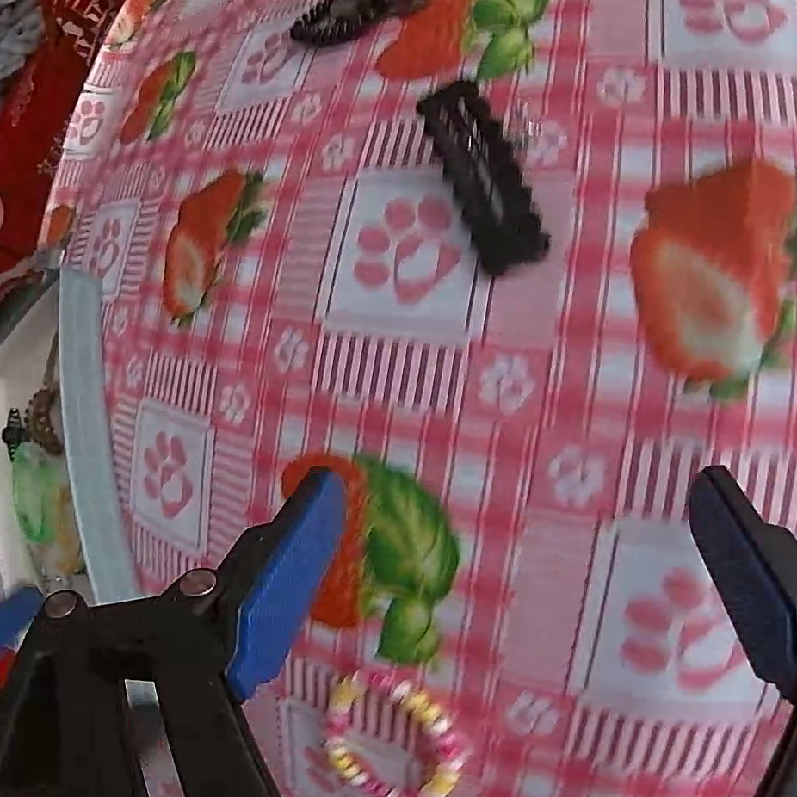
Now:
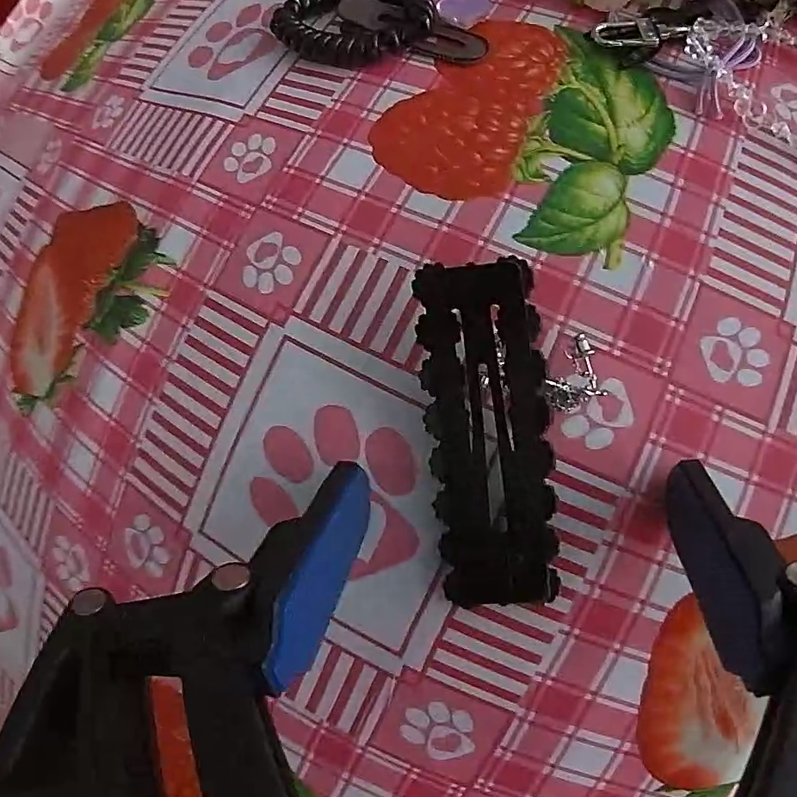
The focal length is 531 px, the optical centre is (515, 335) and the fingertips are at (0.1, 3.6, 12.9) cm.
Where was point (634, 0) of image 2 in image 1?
out of view
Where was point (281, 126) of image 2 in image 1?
[321, 85]
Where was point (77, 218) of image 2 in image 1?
[196, 196]
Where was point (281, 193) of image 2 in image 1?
[333, 116]
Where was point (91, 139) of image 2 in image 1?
[189, 151]
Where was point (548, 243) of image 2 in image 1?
[492, 75]
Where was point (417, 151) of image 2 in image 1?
[405, 63]
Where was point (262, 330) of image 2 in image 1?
[342, 185]
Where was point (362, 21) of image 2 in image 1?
[347, 13]
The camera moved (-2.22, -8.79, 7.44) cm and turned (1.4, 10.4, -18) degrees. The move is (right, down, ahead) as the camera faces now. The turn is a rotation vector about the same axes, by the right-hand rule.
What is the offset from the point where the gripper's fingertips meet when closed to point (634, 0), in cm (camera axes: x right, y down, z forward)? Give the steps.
In image 1: out of view, so can't triangulate
Estimated depth ≈ 15.4 cm
Right of the camera ≈ 4.2 cm
Down from the camera ≈ -11.7 cm
Offset = (right, down, depth) − fingertips = (4.2, -11.7, 15.4) − (0.1, 3.6, 12.9) = (4.1, -15.3, 2.5) cm
Between the fingers? no
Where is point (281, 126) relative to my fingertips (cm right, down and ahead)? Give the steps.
In image 1: (321, 85)
Lens distortion: too large to triangulate
Estimated depth ≈ 15.2 cm
Right of the camera ≈ -7.6 cm
Down from the camera ≈ -6.8 cm
Offset = (right, down, depth) − fingertips = (-7.6, -6.8, 15.2) − (0.1, 3.6, 12.9) = (-7.7, -10.4, 2.3) cm
Between the fingers? no
